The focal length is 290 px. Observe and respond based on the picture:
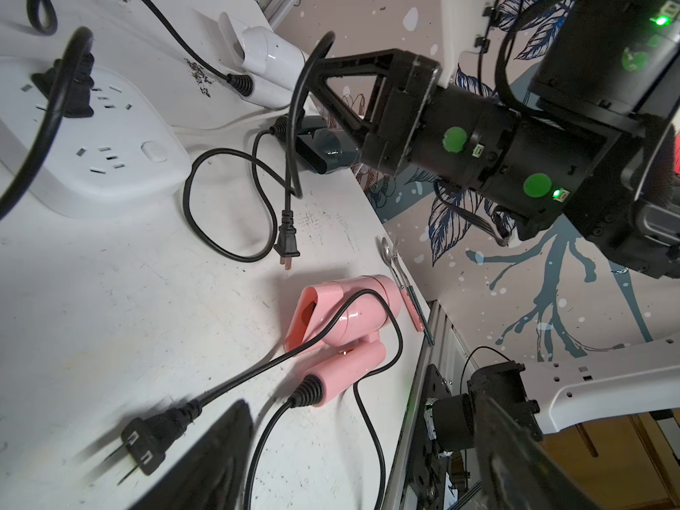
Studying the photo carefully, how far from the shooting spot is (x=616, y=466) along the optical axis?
2.061ft

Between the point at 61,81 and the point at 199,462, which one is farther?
the point at 61,81

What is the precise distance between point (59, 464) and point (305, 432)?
164mm

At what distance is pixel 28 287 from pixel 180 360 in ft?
0.294

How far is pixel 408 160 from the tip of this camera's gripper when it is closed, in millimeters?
154

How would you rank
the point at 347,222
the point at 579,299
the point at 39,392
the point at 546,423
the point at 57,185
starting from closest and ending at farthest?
1. the point at 39,392
2. the point at 57,185
3. the point at 546,423
4. the point at 347,222
5. the point at 579,299

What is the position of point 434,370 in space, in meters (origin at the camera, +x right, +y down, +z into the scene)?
(0.167, 0.190, 0.496)

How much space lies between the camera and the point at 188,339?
0.223 meters

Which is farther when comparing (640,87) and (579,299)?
(579,299)

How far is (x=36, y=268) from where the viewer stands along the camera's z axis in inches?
6.99

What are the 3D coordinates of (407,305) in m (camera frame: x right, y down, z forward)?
(0.130, 0.090, 0.538)

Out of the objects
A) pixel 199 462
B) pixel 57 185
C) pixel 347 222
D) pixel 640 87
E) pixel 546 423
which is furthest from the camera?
pixel 347 222

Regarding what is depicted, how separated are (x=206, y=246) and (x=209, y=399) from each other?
11.9cm

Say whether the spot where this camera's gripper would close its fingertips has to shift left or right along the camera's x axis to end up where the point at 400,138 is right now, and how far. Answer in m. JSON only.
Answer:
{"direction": "right", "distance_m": 0.030}

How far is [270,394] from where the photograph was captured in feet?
0.839

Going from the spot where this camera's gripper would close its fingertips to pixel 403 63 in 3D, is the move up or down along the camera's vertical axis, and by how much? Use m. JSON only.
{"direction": "up", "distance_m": 0.153}

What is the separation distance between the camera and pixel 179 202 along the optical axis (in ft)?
0.869

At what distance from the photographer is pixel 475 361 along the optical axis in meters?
0.704

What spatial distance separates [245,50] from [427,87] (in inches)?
12.91

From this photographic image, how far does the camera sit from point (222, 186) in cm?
31.1

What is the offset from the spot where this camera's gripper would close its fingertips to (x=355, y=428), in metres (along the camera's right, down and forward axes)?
(0.010, 0.127, 0.218)

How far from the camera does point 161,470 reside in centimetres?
18.3

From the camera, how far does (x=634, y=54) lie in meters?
0.126

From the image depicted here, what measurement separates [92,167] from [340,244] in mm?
300

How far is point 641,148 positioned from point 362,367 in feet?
0.924

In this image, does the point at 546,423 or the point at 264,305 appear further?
the point at 546,423

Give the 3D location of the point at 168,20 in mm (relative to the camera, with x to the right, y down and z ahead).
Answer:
(-205, -265, 356)
